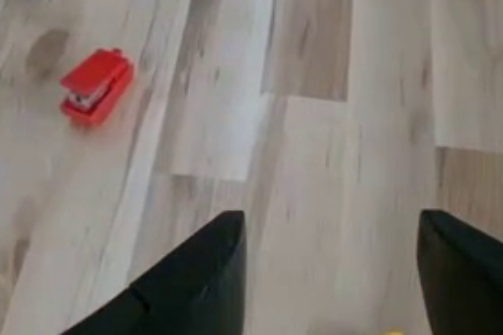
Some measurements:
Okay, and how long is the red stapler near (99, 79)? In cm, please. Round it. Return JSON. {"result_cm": 4}
